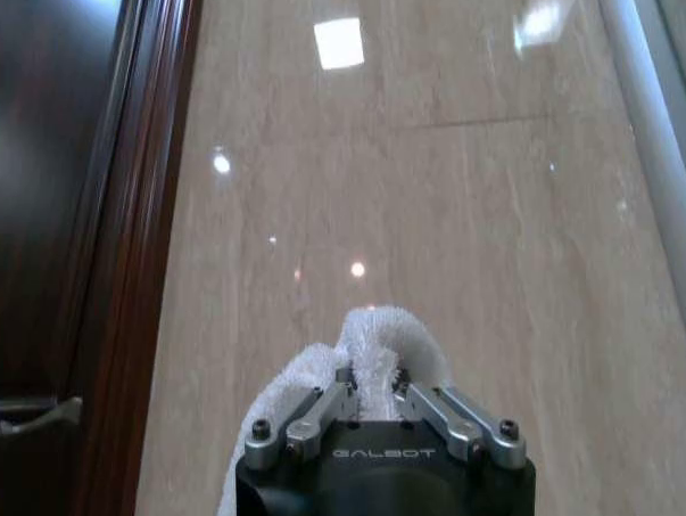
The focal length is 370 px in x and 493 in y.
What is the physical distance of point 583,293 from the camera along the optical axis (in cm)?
33.7

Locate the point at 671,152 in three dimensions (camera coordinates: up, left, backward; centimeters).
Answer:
(7.4, -30.9, -33.5)

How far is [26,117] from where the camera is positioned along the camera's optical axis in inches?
26.00

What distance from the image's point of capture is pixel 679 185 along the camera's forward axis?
32.6cm

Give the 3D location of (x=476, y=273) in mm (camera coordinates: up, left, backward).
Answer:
(-12, -131, -359)

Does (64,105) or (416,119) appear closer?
(416,119)

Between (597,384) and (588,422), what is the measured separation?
1.04 inches

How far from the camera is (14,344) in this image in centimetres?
53.3

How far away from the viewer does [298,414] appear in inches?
5.72

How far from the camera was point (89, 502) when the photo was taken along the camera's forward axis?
339 millimetres

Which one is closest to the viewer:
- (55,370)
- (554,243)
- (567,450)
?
(567,450)

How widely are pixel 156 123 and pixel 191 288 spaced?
169mm

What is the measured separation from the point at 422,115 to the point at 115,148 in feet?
1.636

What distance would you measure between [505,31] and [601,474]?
367 millimetres

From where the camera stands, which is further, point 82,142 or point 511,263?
point 82,142

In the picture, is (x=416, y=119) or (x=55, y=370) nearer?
(x=416, y=119)

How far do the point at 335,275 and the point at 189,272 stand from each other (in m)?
0.162

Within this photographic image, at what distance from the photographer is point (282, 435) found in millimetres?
131

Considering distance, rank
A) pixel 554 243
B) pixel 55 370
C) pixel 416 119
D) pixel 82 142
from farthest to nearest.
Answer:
pixel 82 142 > pixel 55 370 > pixel 416 119 > pixel 554 243

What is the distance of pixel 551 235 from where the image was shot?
1.172 feet

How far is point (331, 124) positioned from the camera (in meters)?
0.437

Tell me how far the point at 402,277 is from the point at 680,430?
0.816 feet

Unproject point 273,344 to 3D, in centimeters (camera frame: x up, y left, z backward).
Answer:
(-6.5, 6.9, -37.2)
